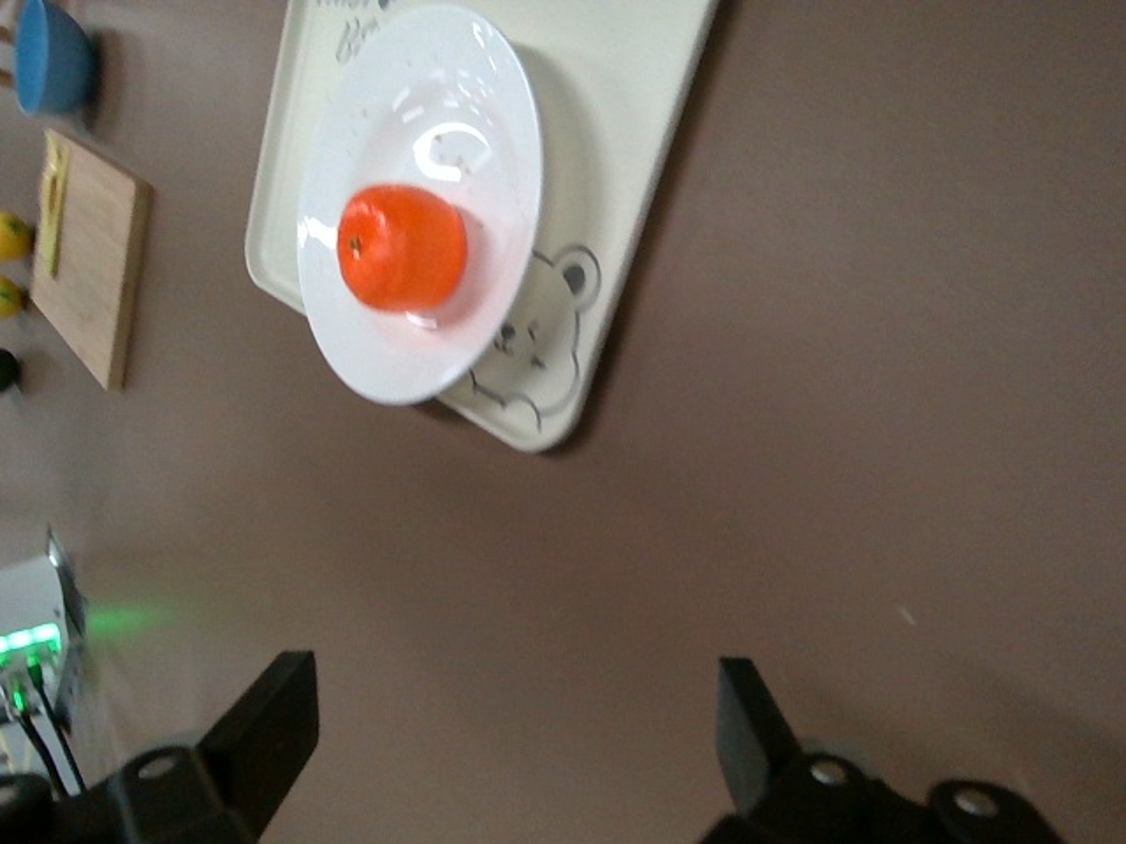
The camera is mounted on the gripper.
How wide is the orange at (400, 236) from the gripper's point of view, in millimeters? 73 mm.
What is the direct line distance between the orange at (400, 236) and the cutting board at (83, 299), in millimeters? 679 mm.
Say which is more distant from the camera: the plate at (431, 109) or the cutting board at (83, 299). The cutting board.
